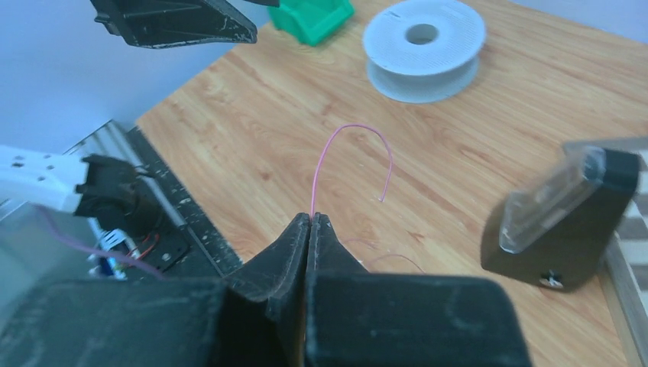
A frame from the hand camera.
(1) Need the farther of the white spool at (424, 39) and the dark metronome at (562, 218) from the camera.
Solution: white spool
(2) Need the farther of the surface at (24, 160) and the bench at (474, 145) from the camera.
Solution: bench at (474, 145)
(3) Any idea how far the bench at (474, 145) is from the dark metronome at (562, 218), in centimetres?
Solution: 23.7
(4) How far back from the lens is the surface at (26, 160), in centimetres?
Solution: 39.1
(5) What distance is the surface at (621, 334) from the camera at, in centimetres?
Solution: 34.9
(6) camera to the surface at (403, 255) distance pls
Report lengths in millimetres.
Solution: 444
